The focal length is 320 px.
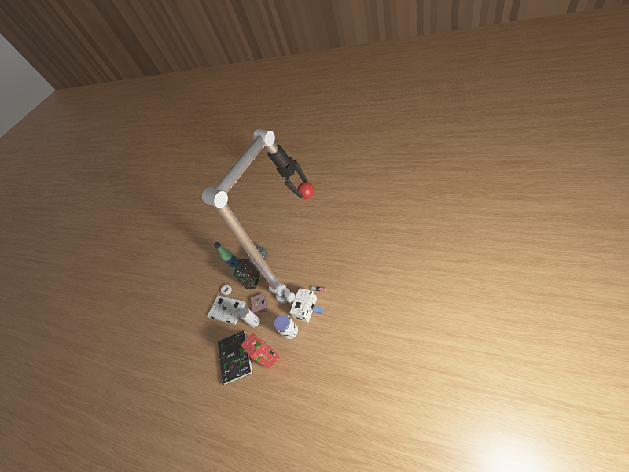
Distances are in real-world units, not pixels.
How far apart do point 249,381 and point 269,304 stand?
1.202 feet

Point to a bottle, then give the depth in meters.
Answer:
(226,256), 1.676 meters

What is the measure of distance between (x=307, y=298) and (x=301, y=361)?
274 millimetres

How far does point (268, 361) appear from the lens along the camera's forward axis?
4.545ft

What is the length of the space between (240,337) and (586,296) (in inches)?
57.51

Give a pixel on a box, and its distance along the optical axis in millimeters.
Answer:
(259, 304), 1595 millimeters

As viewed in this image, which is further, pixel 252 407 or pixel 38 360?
pixel 38 360

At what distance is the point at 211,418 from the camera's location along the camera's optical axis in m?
1.366

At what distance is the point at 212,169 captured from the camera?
2.410 metres

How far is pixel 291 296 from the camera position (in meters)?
1.487

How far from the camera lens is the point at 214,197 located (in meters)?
1.018

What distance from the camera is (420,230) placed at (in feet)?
5.307

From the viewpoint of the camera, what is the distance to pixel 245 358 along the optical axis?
145.6cm

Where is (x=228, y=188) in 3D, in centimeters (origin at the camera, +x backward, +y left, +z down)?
(-107.5, 29.0, -16.0)

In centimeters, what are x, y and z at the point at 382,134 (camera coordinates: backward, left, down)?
(-212.0, -45.2, -67.6)

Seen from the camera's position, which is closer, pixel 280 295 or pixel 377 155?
pixel 280 295

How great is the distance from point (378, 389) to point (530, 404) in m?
0.517

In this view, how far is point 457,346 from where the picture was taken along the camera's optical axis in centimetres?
126.9

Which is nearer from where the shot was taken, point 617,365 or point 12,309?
point 617,365
